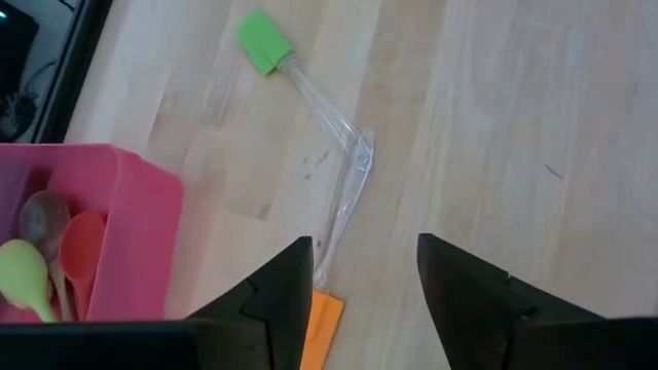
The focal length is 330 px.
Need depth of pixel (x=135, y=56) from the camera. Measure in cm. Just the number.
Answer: 33.7
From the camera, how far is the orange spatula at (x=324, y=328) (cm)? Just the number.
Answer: 22.8
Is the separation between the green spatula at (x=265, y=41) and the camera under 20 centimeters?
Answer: no
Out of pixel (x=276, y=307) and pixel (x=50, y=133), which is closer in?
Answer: pixel (x=276, y=307)
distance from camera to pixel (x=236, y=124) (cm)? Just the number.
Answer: 28.0
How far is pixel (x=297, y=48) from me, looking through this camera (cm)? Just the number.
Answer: 27.5
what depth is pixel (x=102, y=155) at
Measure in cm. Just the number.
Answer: 25.5
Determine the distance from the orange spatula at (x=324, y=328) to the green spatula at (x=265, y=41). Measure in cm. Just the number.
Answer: 23.1
